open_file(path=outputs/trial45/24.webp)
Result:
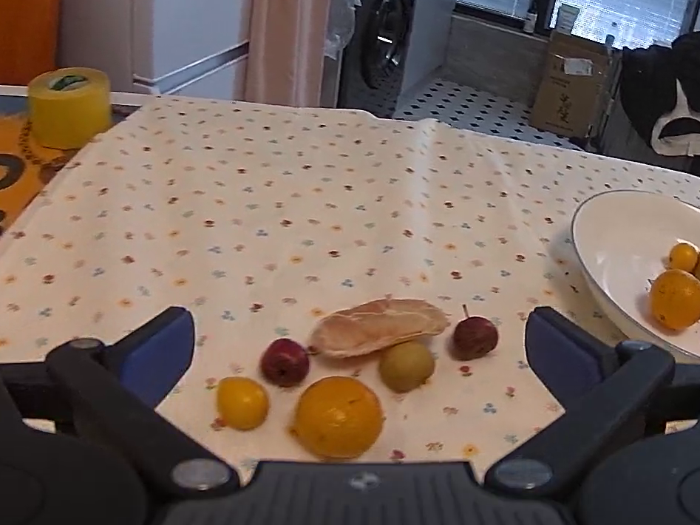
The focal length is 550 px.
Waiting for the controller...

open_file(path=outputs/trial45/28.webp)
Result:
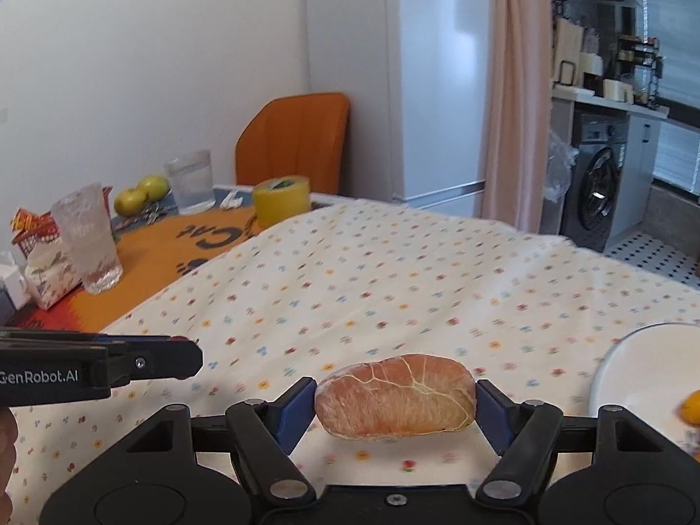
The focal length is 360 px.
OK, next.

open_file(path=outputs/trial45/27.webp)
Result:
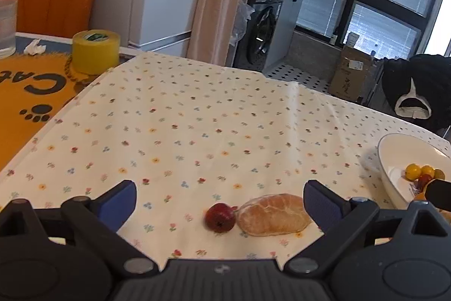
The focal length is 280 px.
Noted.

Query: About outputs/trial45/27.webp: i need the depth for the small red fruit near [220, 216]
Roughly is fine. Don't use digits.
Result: twenty-two centimetres
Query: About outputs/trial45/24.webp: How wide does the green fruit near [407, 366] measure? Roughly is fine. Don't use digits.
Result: three centimetres
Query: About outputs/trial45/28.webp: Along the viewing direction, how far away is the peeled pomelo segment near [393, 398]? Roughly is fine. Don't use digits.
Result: thirteen centimetres
